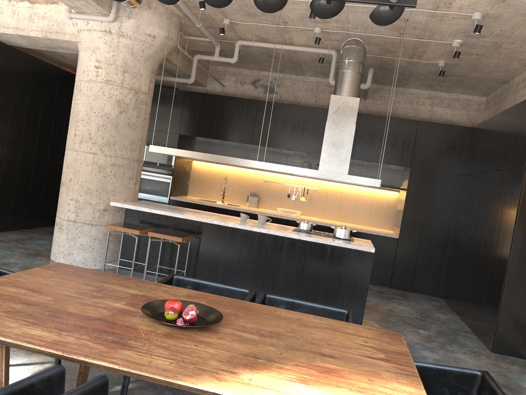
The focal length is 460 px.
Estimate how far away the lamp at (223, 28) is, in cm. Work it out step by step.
Endpoints: (228, 18), (220, 35)
Physical size ≈ 27.4 cm
Size in the image = √((228 - 220)² + (35 - 18)²) = 19 px
Distance from the camera = focal length · physical size / size in the image = 460 · 27.4 / 19 = 663.4 cm
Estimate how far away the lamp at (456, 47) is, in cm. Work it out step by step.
Endpoints: (456, 39), (455, 59)
Physical size ≈ 25.9 cm
Size in the image = √((456 - 455)² + (59 - 39)²) = 20 px
Distance from the camera = focal length · physical size / size in the image = 460 · 25.9 / 20 = 595.7 cm
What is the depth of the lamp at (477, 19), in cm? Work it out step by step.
Endpoints: (476, 12), (477, 34)
Physical size ≈ 25.1 cm
Size in the image = √((477 - 476)² + (34 - 12)²) = 22 px
Distance from the camera = focal length · physical size / size in the image = 460 · 25.1 / 22 = 524.8 cm
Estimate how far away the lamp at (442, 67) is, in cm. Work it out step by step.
Endpoints: (441, 60), (441, 76)
Physical size ≈ 25.4 cm
Size in the image = 76 - 60 = 16 px
Distance from the camera = focal length · physical size / size in the image = 460 · 25.4 / 16 = 730.2 cm
